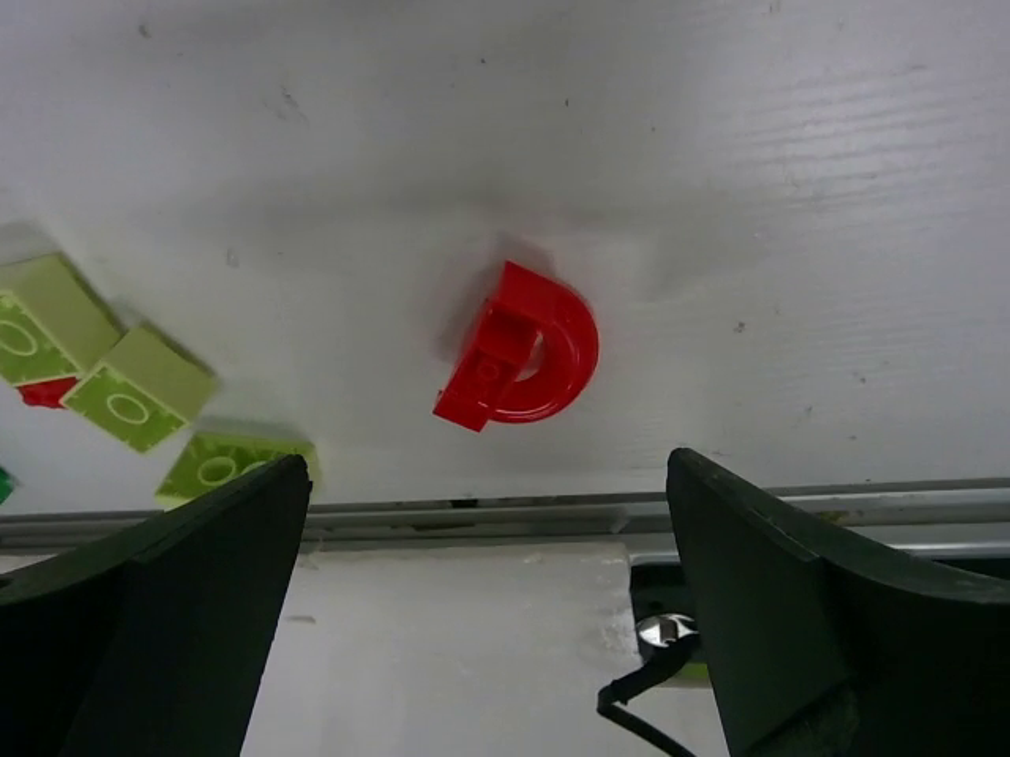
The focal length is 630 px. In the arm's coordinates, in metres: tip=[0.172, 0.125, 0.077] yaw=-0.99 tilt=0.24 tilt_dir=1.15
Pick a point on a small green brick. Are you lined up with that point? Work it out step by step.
Small green brick: at (145, 390)
Going straight down, the gripper lands at: (506, 370)
Offset right in the picture: about -0.112 m
Offset up in the picture: about -0.012 m
Picture right, in the arm's axes = (cos(yaw), sin(yaw)) = (cos(-0.99), sin(-0.99)) = (0.549, -0.836)
Picture up, in the arm's axes = (-sin(yaw), cos(yaw)) = (0.836, 0.549)
Move = offset right * picture right + offset up * picture up = -0.112 * (0.549, -0.836) + (-0.012) * (0.836, 0.549) = (-0.072, 0.087) m
Goal = tip + move = (0.172, 0.125) + (-0.072, 0.087) = (0.100, 0.212) m
Length of the move = sqrt((-0.072)^2 + 0.087^2) = 0.113 m
Lined up (within 0.02 m)? 0.113 >= 0.02, so no
